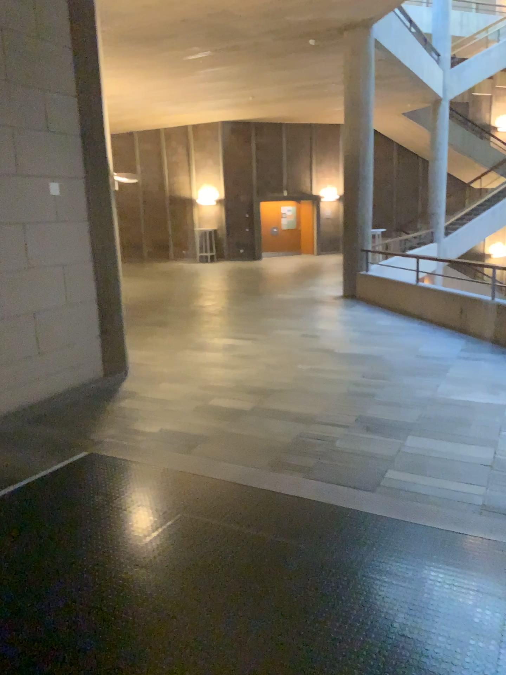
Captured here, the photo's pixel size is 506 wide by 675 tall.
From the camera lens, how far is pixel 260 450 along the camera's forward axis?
4.01 metres

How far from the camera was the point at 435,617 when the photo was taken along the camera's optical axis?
226cm

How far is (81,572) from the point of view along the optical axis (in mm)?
2568

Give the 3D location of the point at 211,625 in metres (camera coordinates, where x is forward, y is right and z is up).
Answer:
(2.23, -0.16, -1.16)

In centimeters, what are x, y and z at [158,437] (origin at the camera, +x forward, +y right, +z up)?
(428, -71, -81)

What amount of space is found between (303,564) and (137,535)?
2.84 ft

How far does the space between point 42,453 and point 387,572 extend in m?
2.62

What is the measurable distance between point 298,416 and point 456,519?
179 centimetres

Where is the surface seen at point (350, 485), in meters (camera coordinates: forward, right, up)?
(3.46, 0.60, -0.95)

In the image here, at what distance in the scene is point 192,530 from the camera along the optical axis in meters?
2.94

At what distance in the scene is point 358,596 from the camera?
239cm

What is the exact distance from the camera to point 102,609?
2.33m

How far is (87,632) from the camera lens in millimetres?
2182

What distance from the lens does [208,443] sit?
416 cm

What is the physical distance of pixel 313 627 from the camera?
7.25 ft
